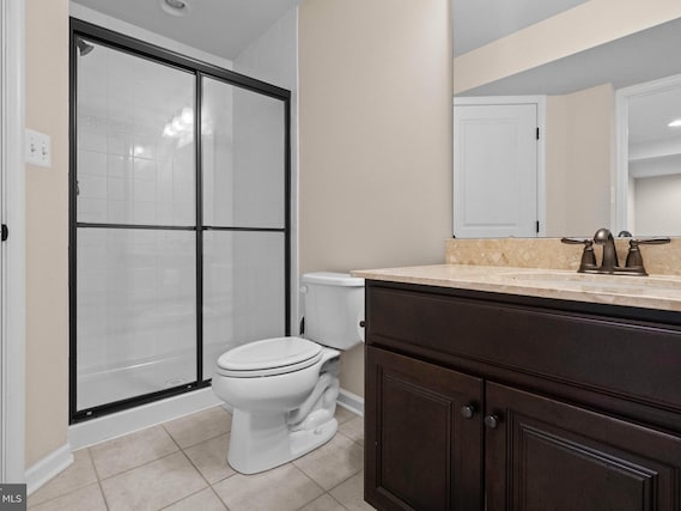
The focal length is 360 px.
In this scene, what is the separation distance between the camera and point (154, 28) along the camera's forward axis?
2.56 meters

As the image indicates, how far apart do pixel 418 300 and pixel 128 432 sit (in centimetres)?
161

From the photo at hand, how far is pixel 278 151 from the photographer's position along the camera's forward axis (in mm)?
2471

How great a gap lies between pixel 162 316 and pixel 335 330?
1.62 metres

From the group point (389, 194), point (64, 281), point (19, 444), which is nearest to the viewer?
point (19, 444)

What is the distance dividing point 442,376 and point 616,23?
123cm

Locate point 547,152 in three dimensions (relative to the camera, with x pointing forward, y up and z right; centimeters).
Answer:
(138, 38, 77)

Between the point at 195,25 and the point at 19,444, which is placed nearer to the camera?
the point at 19,444

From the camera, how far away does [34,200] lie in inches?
52.0

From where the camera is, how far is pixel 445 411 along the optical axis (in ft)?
3.26

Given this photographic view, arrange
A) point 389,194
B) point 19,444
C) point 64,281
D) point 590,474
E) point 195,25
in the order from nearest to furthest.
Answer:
point 590,474, point 19,444, point 64,281, point 389,194, point 195,25

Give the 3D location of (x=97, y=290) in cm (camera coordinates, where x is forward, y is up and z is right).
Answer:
(245, -24, -169)

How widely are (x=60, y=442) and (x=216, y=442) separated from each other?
0.62m

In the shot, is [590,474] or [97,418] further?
[97,418]

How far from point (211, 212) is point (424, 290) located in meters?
2.29

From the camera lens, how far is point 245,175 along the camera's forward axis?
278 cm

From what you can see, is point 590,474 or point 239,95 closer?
point 590,474

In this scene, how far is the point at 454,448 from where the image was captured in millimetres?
968

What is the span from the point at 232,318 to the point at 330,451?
4.72ft

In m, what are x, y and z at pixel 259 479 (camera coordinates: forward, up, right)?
(1.42, -0.88, -0.32)

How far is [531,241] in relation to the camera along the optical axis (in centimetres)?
140

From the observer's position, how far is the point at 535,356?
0.82m

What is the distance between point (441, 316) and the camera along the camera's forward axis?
39.2 inches
